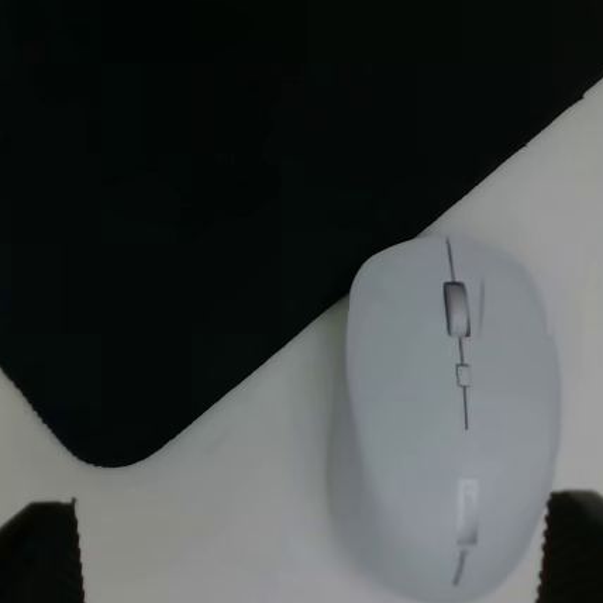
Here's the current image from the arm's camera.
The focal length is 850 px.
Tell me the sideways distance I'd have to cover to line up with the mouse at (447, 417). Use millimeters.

right: 39 mm

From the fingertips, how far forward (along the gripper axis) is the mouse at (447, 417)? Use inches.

around 3.8 in

